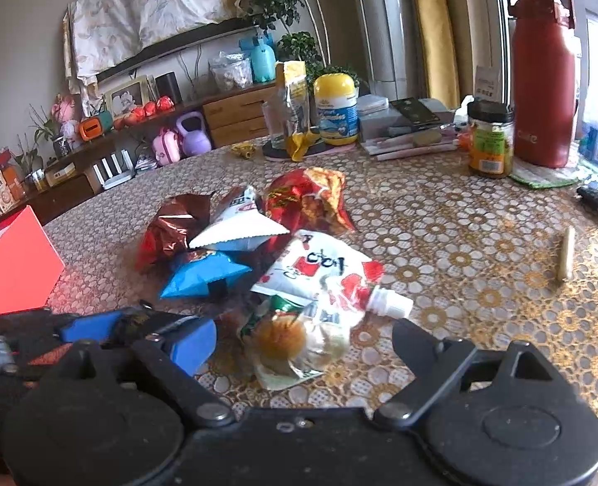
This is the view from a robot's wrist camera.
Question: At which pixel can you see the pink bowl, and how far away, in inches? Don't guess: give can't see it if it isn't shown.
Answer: can't see it

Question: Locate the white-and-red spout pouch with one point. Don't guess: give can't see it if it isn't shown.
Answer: (x=321, y=270)

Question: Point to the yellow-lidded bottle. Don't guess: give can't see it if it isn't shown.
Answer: (x=337, y=108)

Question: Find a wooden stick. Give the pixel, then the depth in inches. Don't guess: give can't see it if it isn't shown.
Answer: (x=566, y=254), 7.3 inches

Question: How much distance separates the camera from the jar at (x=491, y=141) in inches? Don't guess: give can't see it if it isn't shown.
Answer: 11.4

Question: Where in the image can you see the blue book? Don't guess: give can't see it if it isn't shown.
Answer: can't see it

